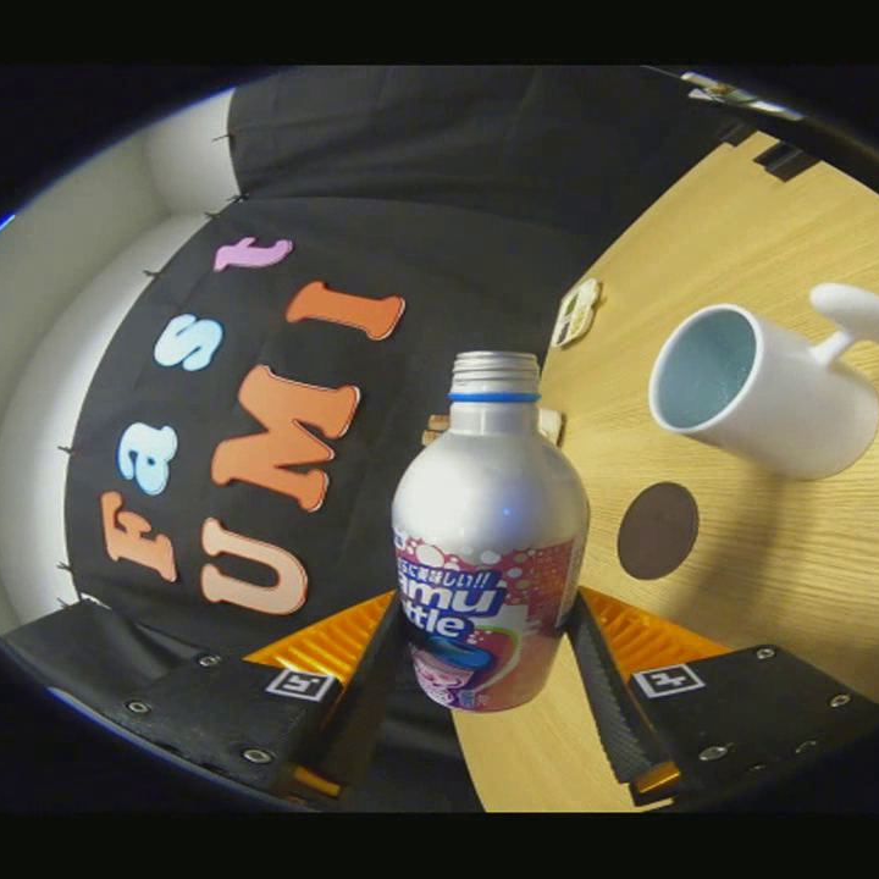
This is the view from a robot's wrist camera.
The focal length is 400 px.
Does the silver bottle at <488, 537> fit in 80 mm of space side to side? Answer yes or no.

Yes.

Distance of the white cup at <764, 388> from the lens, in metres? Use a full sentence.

The range from the camera to the white cup at <764, 388> is 0.109 m.

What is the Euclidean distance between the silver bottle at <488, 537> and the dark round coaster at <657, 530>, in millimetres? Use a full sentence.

The vector from the silver bottle at <488, 537> to the dark round coaster at <657, 530> has a length of 204 mm.

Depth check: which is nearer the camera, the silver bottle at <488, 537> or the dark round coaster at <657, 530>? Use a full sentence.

Measured from the camera, the closer of the silver bottle at <488, 537> and the dark round coaster at <657, 530> is the silver bottle.

